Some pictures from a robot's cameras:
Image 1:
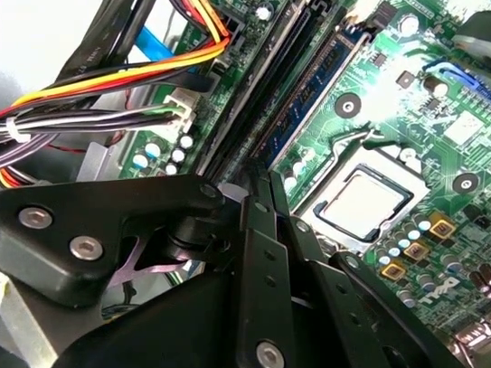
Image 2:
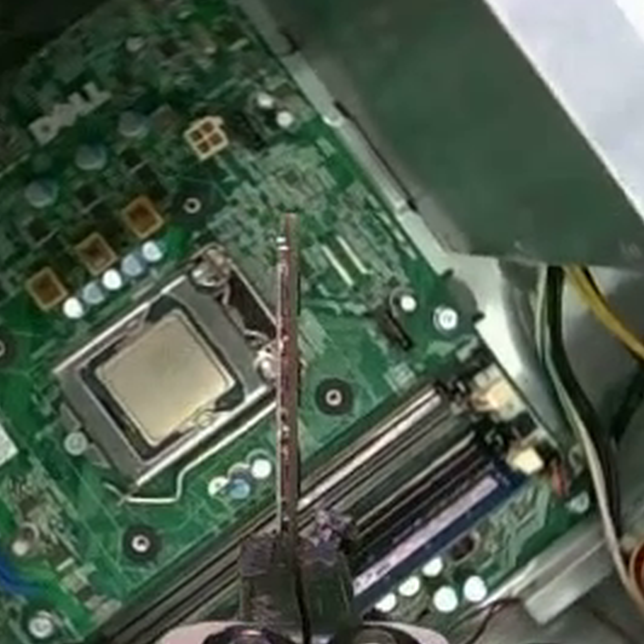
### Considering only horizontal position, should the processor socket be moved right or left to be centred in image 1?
Left

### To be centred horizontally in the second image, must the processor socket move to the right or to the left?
Right

